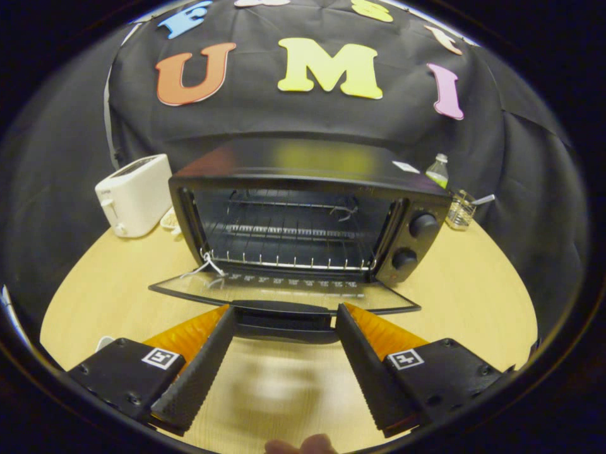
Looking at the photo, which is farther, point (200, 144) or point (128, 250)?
point (200, 144)

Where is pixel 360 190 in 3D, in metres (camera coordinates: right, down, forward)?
(0.054, -0.039, 0.185)

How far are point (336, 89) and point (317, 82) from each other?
0.06 meters

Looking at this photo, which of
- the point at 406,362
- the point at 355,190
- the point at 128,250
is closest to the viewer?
the point at 406,362

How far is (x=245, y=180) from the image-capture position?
180 millimetres

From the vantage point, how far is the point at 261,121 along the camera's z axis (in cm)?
54.9

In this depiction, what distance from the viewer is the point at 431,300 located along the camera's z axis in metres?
0.27

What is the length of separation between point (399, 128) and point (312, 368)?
30.65 inches

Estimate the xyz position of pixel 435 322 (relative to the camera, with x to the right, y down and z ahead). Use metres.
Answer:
(0.212, 0.169, 0.231)

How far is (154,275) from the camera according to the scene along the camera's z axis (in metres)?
0.28

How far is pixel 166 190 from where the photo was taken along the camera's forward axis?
0.43 meters

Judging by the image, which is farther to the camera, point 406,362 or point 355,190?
point 355,190

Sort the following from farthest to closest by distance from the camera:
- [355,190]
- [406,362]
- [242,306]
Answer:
[355,190] → [242,306] → [406,362]

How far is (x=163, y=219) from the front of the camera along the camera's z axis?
0.40 meters

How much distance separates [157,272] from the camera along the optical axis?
28.4 cm

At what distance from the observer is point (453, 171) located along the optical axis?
2.130ft

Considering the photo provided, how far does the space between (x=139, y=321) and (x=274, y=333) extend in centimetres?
23.7

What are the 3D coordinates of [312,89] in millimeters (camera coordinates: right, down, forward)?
(40, -507, 502)

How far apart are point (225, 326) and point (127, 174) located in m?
0.40

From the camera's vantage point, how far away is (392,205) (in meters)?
0.21

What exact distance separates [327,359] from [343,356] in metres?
0.02

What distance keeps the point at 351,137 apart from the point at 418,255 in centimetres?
52.3
